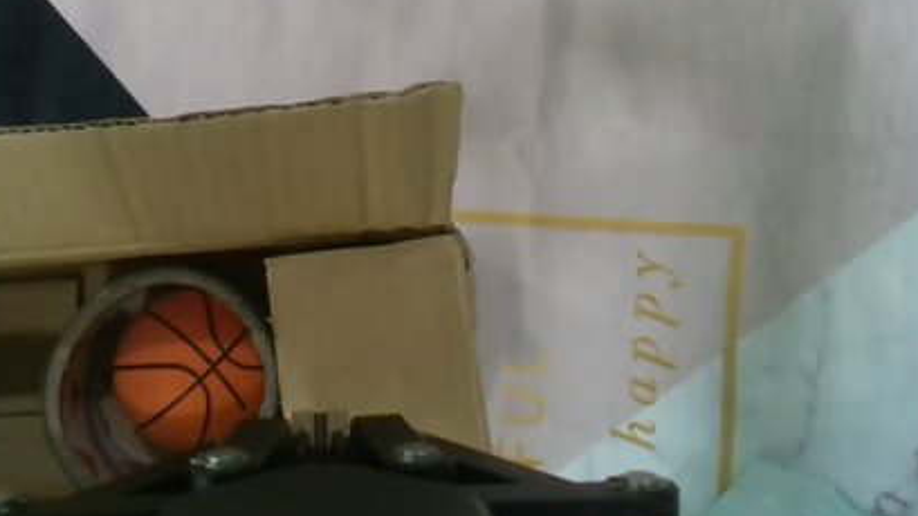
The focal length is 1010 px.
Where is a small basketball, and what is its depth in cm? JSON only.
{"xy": [189, 382], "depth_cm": 35.3}
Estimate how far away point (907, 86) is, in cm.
42.5
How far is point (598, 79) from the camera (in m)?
0.428
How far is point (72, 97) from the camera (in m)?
0.433
